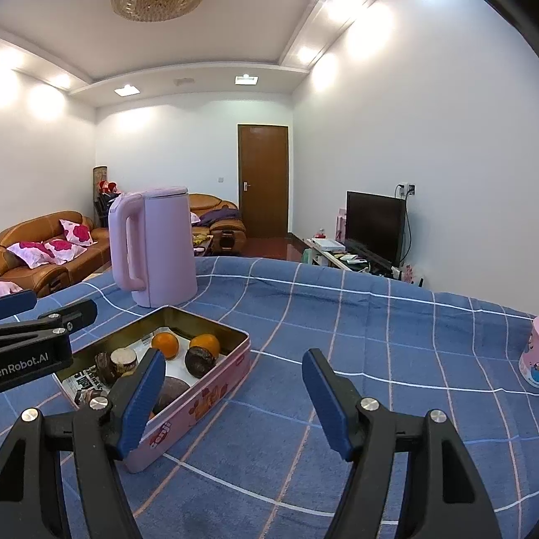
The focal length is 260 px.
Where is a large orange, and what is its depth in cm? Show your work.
Location: (166, 341)
Endpoints: (155, 335), (177, 352)
Span in the image = √((177 - 155)² + (352 - 335)²) = 28 px
True span ≈ 3.6 cm
Depth = focal length × true span / span in the image = 260 × 3.6 / 28 = 33.4 cm
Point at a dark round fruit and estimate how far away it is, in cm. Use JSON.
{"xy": [200, 360], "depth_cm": 27.5}
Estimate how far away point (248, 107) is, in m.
3.60
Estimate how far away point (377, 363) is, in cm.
28.9
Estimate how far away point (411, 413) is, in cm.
20.2
